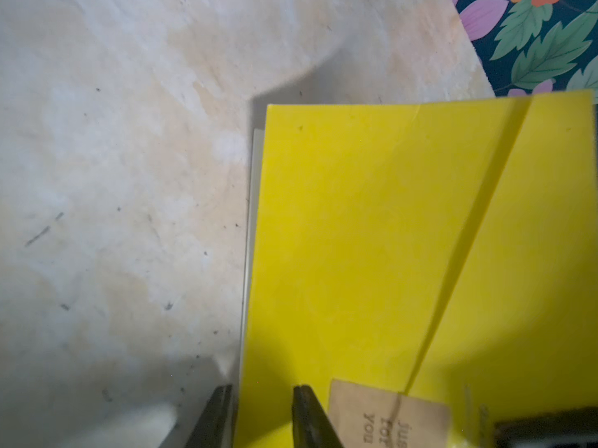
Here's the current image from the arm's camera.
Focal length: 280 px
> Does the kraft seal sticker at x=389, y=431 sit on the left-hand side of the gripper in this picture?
nope
